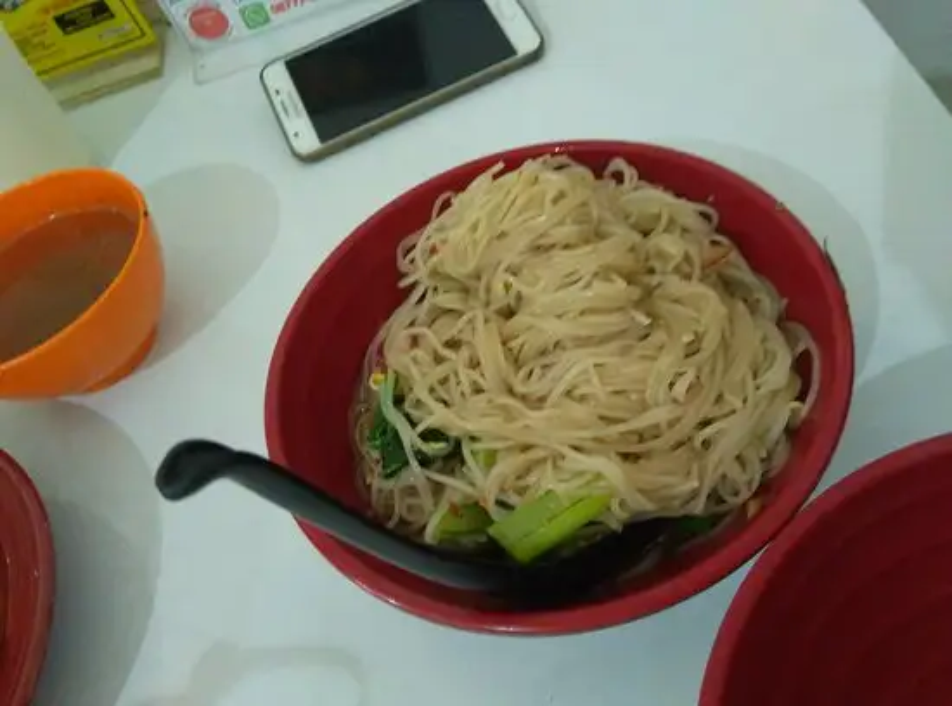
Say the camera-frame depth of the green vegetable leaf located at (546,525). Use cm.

roughly 68.6 cm

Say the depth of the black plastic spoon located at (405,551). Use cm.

roughly 64.1 cm

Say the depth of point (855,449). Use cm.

roughly 73.3 cm

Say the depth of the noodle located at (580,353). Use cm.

roughly 72.2 cm

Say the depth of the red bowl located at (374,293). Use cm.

roughly 77.5 cm

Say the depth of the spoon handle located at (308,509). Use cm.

roughly 58.8 cm

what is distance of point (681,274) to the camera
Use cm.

roughly 74.0 cm

